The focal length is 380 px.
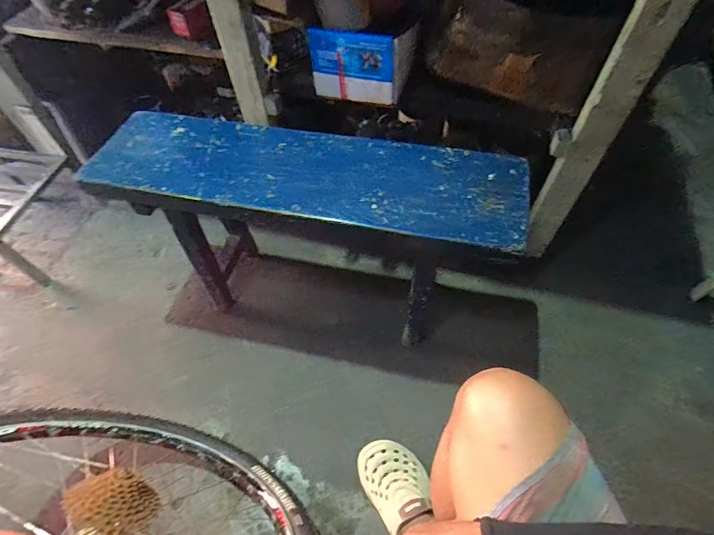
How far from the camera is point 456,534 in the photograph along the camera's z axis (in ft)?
1.162

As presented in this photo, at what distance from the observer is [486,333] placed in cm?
102.3

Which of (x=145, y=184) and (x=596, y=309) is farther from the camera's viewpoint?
(x=596, y=309)

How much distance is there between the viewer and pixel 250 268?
117.4 centimetres

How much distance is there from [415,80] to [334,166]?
0.445 m

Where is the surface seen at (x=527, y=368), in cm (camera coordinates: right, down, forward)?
(44.0, 26.2, 99.4)

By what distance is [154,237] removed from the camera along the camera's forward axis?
4.030 ft

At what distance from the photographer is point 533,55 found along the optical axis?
26.53 inches

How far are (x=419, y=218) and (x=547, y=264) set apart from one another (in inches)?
23.35

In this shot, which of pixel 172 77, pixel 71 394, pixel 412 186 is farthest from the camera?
pixel 172 77

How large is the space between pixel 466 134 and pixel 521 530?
33.56 inches

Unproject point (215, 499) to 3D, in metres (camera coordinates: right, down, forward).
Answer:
(-0.302, 0.494, 0.817)

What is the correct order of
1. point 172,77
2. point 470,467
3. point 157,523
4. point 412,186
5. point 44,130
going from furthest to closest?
point 172,77 > point 44,130 > point 157,523 > point 412,186 > point 470,467

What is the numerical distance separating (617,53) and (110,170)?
917 mm

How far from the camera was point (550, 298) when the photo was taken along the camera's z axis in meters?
1.043

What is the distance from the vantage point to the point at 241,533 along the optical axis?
30.88 inches

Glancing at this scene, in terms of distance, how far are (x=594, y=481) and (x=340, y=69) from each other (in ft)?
2.629

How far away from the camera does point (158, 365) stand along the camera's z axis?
98.0cm

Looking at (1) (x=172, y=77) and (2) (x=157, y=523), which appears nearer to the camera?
(2) (x=157, y=523)

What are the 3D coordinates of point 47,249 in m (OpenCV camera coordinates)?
(-0.986, -0.059, 1.222)

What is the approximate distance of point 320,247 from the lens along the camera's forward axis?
3.802 feet

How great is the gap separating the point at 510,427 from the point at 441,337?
62.3 cm
